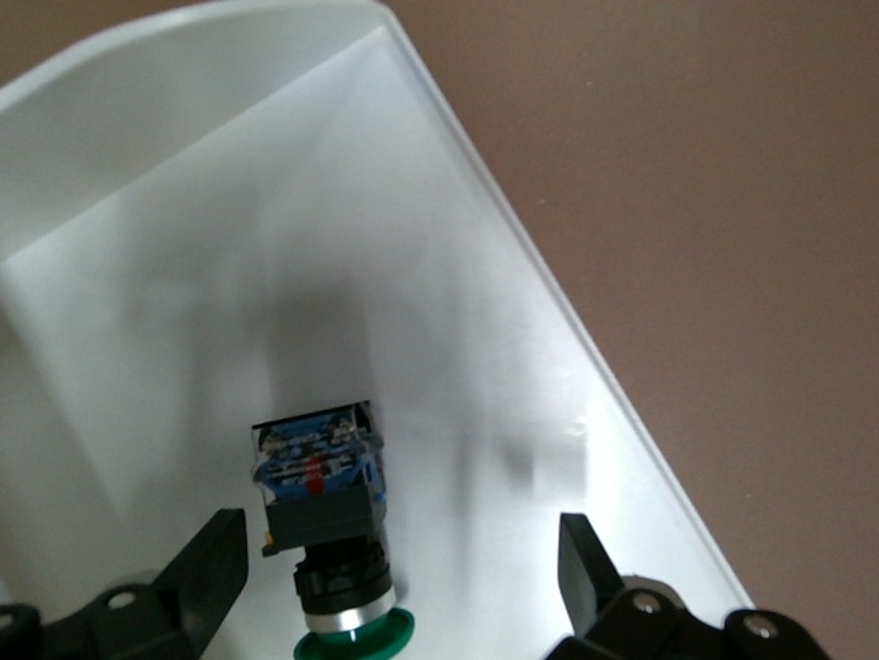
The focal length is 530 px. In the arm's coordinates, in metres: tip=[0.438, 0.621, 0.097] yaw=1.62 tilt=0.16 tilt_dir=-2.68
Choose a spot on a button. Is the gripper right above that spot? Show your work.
Button: pixel (326, 530)
Spot straight below the gripper: (416, 501)
Gap right in the image ≈ -0.024 m
Gap up in the image ≈ 0.000 m
Image right, in the arm's axes = (cos(yaw), sin(yaw)) = (cos(1.62), sin(1.62)) = (-0.049, 0.999)
Image up, in the arm's axes = (-sin(yaw), cos(yaw)) = (-0.999, -0.049)
Move = gap right × image right + gap up × image up = -0.024 × (-0.049, 0.999) + 0.000 × (-0.999, -0.049) = (0.001, -0.024) m
New position = tip + move = (0.438, 0.621) + (0.001, -0.024) = (0.439, 0.597) m
Length of the move = √(0.001² + (-0.024)²) = 0.024 m
Lined up (within 0.02 m)? 0.024 ≥ 0.02, so no
